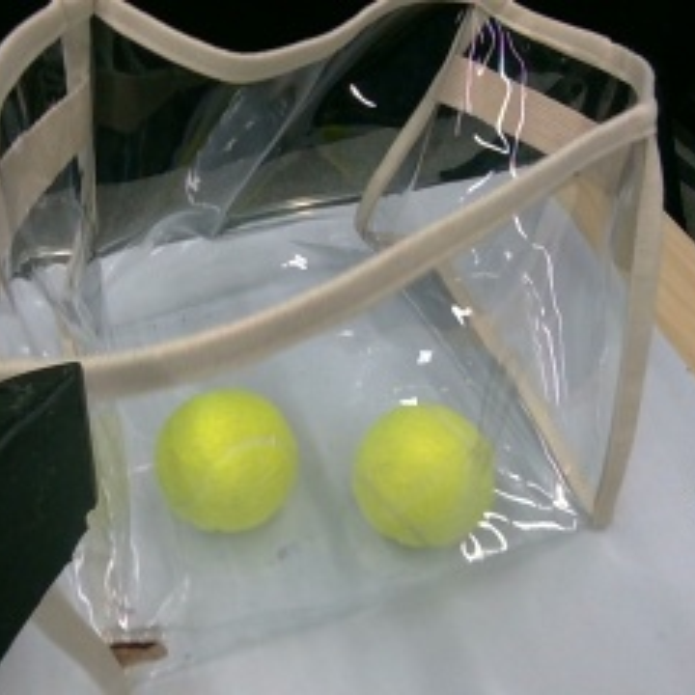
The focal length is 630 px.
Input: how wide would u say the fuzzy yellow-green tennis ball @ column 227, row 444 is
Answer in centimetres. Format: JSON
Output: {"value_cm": 6.5}
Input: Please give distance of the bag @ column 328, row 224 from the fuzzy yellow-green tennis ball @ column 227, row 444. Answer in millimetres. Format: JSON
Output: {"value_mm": 194}
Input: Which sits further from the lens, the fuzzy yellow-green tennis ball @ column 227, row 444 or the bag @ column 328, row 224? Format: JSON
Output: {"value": "bag"}
